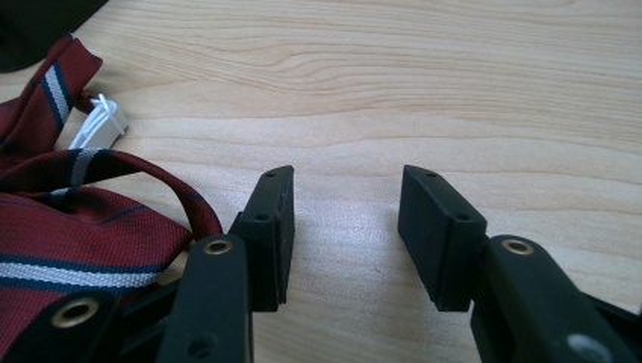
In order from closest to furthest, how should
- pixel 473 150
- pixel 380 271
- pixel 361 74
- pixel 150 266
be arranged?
pixel 150 266, pixel 380 271, pixel 473 150, pixel 361 74

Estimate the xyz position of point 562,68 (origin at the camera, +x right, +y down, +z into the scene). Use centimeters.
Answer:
(11.1, -5.2, 14.8)

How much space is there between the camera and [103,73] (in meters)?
0.153

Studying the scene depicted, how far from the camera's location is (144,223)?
0.290 feet

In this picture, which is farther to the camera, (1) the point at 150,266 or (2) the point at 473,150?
(2) the point at 473,150

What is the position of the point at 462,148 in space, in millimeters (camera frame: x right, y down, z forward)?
(56, -13, 127)

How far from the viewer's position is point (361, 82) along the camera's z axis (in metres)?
0.146

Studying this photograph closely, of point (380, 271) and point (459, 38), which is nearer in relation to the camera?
point (380, 271)

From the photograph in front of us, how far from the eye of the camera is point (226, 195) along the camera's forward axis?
4.69 inches

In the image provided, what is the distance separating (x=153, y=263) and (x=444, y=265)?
7.2 cm

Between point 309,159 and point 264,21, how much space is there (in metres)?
0.090

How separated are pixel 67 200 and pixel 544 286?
0.127 metres

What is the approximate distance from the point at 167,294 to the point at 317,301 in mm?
49

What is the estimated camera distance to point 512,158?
0.125 metres

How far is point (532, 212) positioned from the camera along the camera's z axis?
0.114m

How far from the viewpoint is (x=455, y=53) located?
0.155 metres

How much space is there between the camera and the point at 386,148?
12.8 cm

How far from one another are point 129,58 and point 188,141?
0.064 m

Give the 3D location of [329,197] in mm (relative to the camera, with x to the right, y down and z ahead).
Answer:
(4, 5, 118)

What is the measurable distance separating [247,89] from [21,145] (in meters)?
0.084

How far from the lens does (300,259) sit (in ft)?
0.352

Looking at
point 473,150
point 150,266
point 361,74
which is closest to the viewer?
point 150,266

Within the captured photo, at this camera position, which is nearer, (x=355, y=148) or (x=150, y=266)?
(x=150, y=266)
